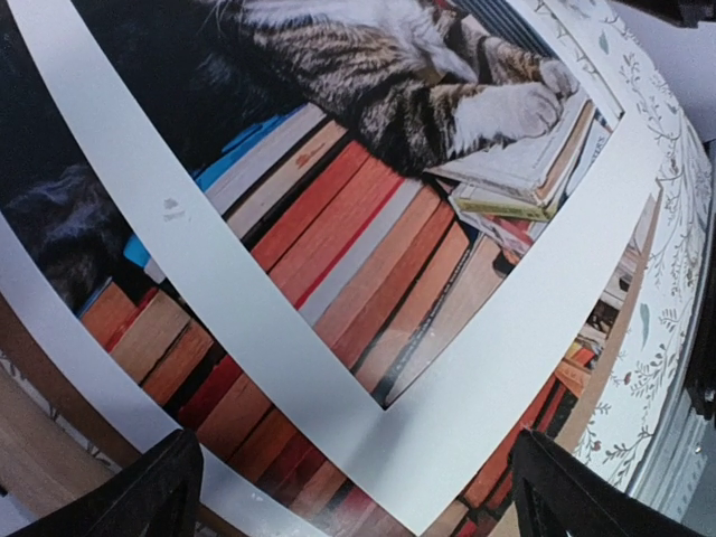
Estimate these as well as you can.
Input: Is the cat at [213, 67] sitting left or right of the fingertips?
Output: left
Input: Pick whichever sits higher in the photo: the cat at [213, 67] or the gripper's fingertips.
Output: the cat at [213, 67]
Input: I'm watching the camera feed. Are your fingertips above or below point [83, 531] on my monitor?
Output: above
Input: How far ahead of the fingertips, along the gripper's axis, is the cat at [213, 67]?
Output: about 7.7 cm
